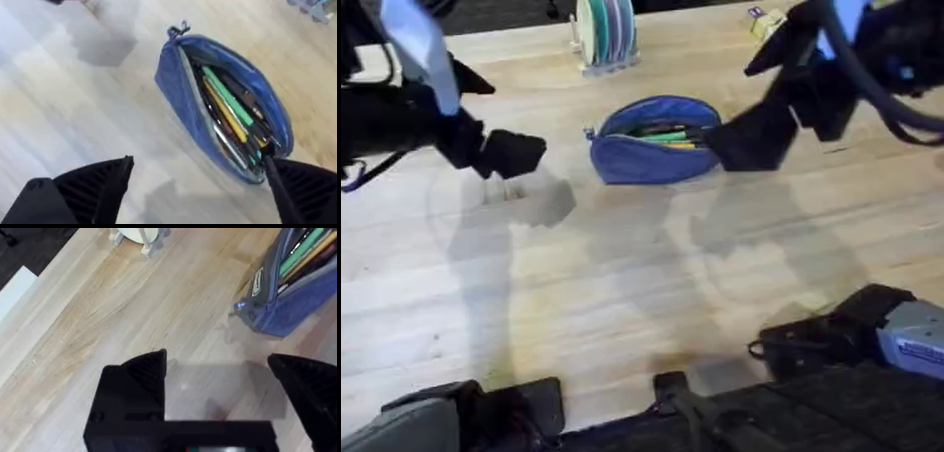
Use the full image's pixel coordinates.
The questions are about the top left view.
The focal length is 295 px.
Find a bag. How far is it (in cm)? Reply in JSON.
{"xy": [175, 86], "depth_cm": 41.3}
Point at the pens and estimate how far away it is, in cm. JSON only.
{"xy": [228, 106], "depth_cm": 41.9}
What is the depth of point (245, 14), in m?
0.48
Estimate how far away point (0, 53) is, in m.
0.45
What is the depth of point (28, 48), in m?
0.45
